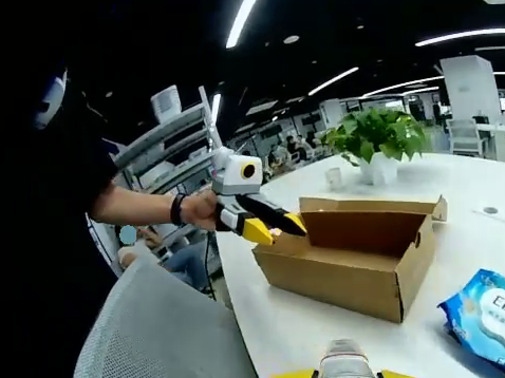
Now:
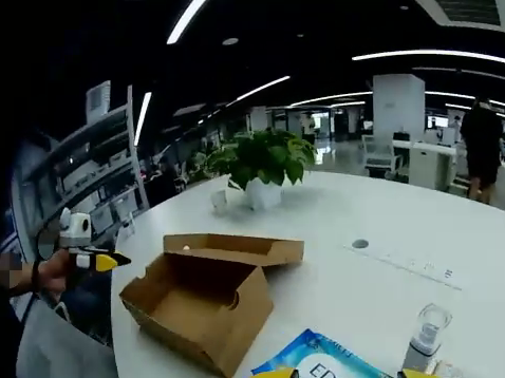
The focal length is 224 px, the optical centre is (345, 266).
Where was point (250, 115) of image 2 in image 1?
[325, 108]
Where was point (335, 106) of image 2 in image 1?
[408, 93]
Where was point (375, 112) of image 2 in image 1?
[450, 96]
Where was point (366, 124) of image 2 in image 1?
[442, 109]
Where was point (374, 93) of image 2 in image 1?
[445, 77]
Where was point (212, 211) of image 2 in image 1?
[329, 187]
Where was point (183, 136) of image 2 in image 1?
[259, 133]
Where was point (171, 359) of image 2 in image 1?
[322, 311]
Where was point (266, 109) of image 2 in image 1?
[340, 101]
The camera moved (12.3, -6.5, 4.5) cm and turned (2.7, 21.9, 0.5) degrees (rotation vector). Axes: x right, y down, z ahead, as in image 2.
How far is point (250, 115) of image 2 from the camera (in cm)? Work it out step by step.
In image 1: (325, 108)
Lens distortion: too large to triangulate
Depth by eye ≈ 474.3 cm
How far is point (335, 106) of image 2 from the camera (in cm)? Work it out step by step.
In image 1: (408, 93)
Lens distortion: too large to triangulate
Depth by eye ≈ 486.2 cm
